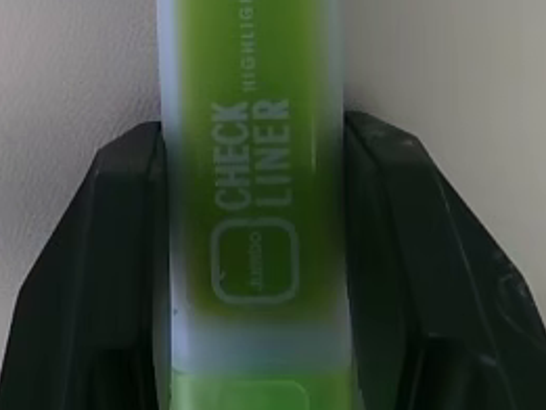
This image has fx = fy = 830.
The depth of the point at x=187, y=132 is 10.8 cm.
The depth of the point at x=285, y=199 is 10.9 cm.
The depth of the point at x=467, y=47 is 12.1 cm.
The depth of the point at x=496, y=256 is 9.0 cm.
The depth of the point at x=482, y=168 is 12.4 cm.
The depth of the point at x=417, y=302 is 8.4 cm.
